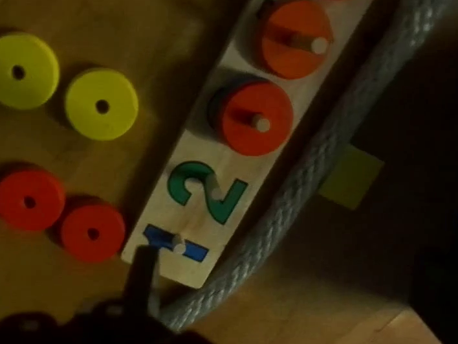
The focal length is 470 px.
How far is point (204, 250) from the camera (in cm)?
27.6
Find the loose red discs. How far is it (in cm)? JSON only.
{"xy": [28, 187], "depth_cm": 25.4}
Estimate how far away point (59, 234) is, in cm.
26.8
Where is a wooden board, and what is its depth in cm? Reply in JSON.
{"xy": [206, 149], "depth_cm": 25.4}
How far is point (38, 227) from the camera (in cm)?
26.2
